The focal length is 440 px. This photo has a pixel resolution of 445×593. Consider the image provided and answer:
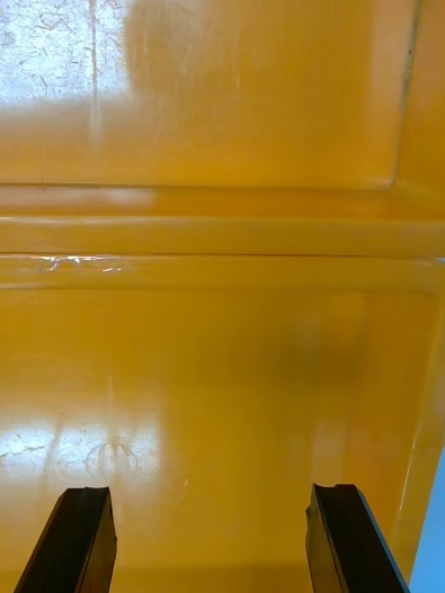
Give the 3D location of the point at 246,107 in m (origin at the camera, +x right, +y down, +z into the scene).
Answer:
(0.012, -0.093, 0.216)

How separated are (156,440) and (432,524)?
20.7cm

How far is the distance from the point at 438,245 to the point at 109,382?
18.7 cm

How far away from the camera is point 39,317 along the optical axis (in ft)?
0.801

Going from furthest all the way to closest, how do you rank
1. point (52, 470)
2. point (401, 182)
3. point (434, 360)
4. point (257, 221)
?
1. point (52, 470)
2. point (401, 182)
3. point (434, 360)
4. point (257, 221)

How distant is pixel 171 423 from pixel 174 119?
17.5cm

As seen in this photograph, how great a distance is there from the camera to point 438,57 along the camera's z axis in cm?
19.4

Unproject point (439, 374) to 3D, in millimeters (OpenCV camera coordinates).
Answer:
(96, 34, 197)

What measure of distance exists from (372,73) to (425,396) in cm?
15.6

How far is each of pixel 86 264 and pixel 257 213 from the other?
0.231 feet

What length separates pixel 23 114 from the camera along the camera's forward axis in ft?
0.688

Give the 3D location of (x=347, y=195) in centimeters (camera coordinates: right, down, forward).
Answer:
(6.4, -5.2, 22.7)

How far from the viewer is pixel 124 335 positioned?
251mm

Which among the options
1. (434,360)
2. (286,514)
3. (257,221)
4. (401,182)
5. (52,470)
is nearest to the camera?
(257,221)

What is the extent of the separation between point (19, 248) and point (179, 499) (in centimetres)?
20.3

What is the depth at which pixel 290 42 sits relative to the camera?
20.7cm

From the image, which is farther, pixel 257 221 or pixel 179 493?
pixel 179 493

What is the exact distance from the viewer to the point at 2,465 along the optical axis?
27.4 cm

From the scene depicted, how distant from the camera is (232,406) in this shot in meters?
0.271

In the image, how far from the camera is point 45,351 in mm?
251

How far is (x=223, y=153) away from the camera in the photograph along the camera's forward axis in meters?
0.222

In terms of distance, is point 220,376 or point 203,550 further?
point 203,550

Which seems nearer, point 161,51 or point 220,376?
point 161,51
